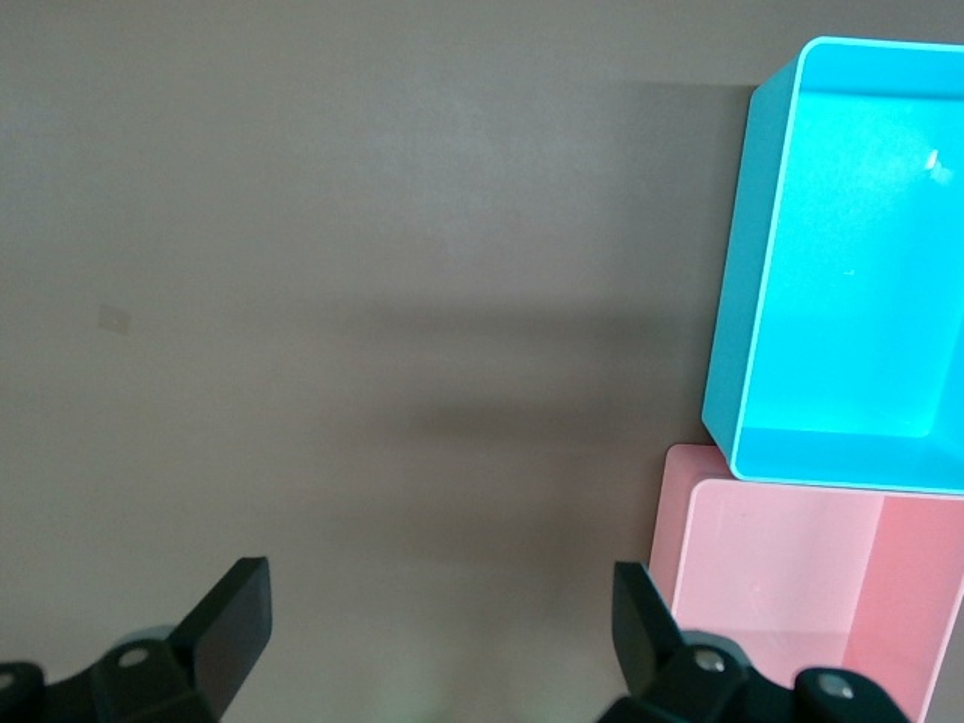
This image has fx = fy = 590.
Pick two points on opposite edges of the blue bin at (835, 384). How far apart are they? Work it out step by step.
True size ≈ 32.3 cm
Edge pixels: (833, 38), (833, 484)
Size in the image = 484 − 38 = 446 px
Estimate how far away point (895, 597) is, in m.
0.539
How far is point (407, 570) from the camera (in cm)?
59.6
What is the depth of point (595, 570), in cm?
59.2
